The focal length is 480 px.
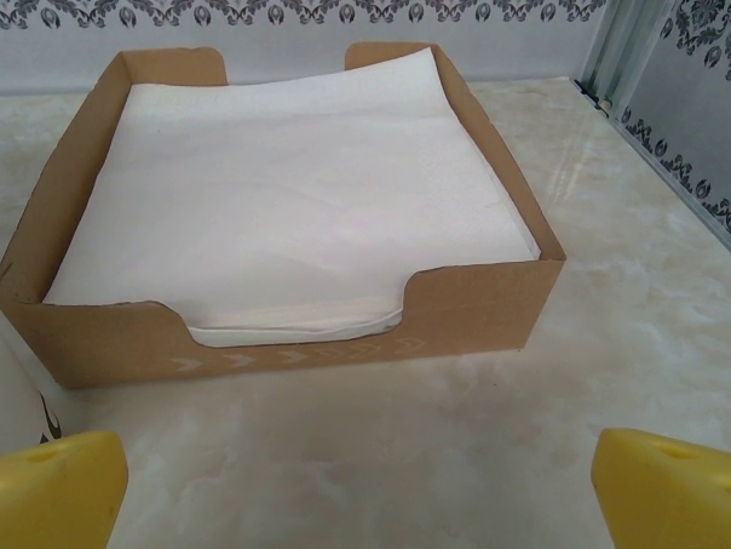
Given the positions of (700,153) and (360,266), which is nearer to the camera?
(360,266)

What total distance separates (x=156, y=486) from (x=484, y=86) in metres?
0.38

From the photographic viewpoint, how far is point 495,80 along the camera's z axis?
0.46m

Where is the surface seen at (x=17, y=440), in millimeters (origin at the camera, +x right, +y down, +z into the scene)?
(-101, 48, 135)

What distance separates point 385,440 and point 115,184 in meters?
0.17

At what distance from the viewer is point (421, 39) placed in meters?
0.42

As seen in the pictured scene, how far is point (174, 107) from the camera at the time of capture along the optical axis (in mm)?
284

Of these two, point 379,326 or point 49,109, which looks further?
point 49,109

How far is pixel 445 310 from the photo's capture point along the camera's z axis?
0.623 ft

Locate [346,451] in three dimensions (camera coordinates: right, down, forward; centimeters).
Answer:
(-0.7, 6.8, 18.4)

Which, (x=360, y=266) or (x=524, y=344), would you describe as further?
(x=524, y=344)

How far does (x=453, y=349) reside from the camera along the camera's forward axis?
0.21m

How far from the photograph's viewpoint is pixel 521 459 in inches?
7.26

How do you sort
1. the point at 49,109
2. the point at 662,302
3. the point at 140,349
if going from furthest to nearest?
the point at 49,109, the point at 662,302, the point at 140,349

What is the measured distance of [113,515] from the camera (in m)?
0.09

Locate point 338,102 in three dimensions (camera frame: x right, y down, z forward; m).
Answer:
(-0.017, -0.104, 0.287)

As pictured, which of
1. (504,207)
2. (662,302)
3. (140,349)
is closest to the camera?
(140,349)

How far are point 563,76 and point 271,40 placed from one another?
28.1 cm

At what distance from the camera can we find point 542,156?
33.5cm

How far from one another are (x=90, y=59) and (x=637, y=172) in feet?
1.44

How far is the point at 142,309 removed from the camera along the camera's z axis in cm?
16.2

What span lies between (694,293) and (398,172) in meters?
0.17

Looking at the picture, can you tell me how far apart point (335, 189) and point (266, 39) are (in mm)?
255
